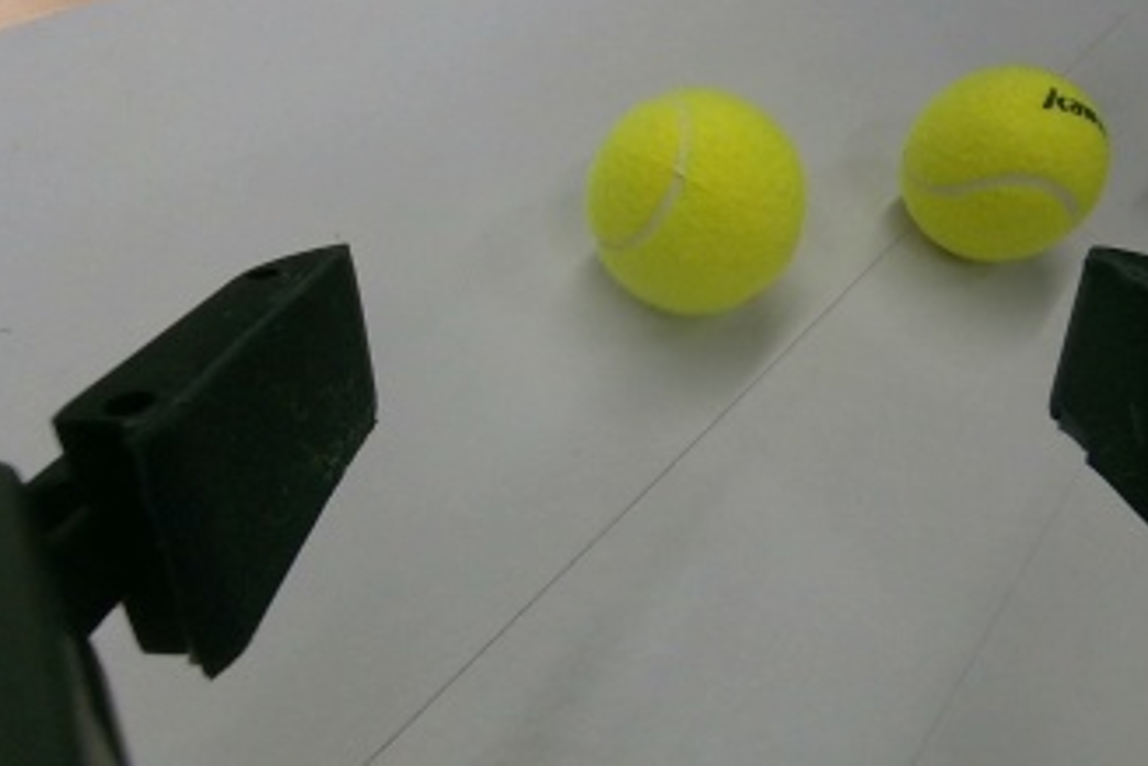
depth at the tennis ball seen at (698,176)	20.1 cm
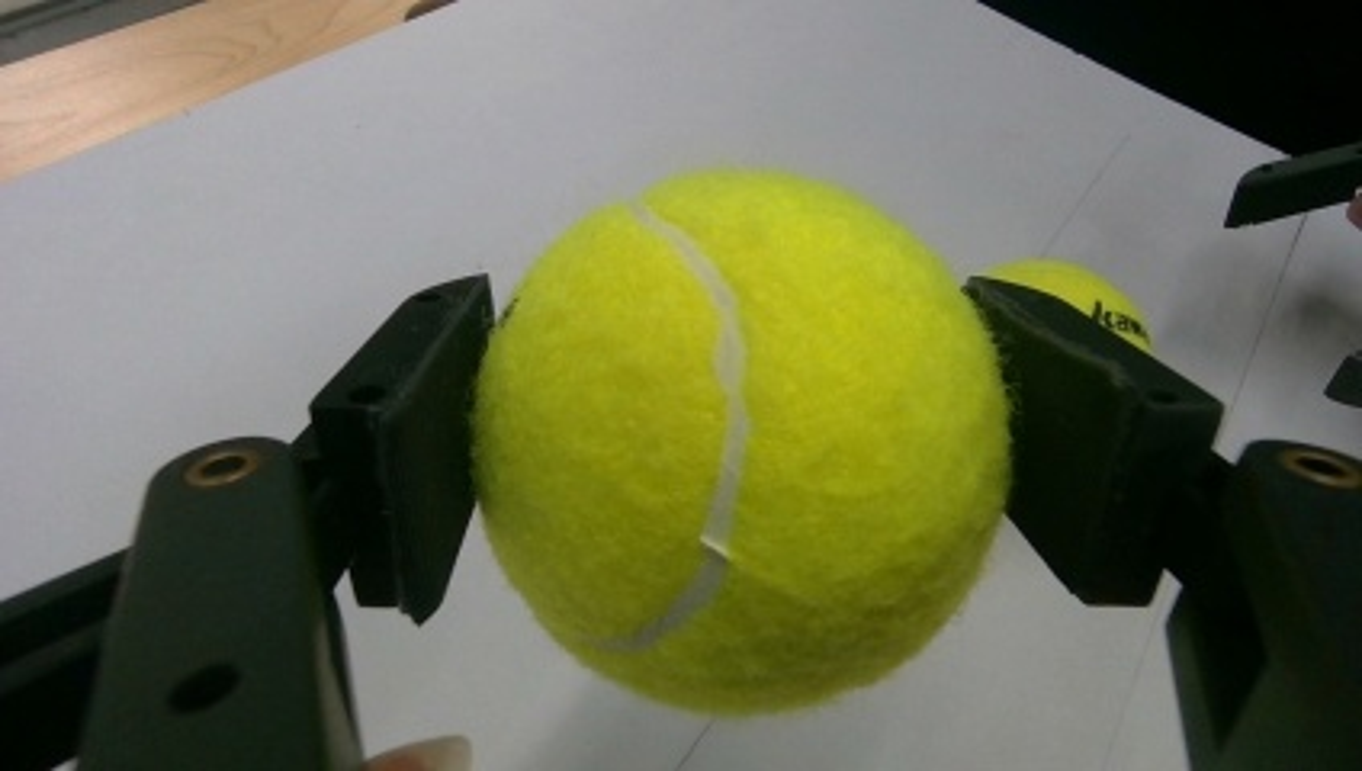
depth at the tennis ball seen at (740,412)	7.3 cm
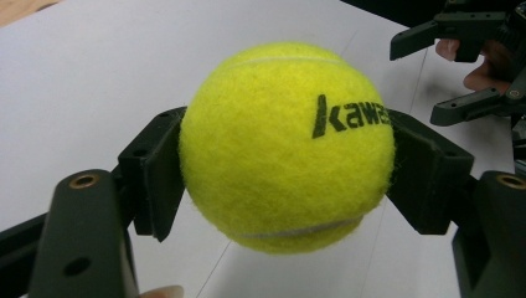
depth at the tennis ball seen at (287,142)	6.7 cm
